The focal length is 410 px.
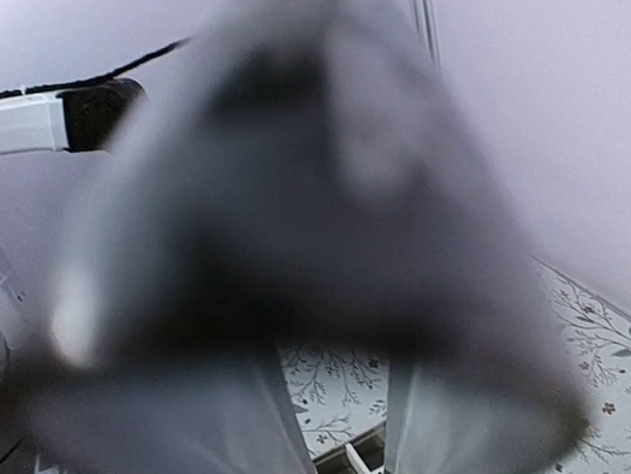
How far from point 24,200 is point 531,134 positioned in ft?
2.780

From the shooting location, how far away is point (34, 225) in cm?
61.0

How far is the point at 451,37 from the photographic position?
65.3 cm

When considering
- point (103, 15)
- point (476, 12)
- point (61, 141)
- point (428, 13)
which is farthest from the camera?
point (428, 13)

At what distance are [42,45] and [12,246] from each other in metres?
0.351

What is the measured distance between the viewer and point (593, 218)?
49.8 cm

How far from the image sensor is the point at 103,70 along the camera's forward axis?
1.793 feet

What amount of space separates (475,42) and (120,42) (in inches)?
22.67

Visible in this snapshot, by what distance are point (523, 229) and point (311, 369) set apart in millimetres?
431

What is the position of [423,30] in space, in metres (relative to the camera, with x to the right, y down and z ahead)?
(0.199, -0.390, 0.688)

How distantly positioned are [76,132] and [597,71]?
595mm

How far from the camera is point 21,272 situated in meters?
0.626

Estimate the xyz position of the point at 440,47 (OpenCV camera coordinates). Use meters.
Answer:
(0.231, -0.357, 0.690)

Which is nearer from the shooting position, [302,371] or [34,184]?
[302,371]

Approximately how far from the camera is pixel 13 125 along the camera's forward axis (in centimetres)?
31.4

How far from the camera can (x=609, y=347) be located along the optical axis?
1.393ft

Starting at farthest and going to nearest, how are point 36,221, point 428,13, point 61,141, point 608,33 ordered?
point 428,13, point 36,221, point 608,33, point 61,141

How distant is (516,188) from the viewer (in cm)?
63.9

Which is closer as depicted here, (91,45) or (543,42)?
(543,42)

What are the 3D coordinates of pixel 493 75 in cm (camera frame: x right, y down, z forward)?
(28.9, -26.7, 59.3)

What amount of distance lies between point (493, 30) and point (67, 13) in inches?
26.26

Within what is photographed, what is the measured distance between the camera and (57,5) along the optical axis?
47.5cm

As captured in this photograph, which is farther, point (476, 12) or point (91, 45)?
point (476, 12)
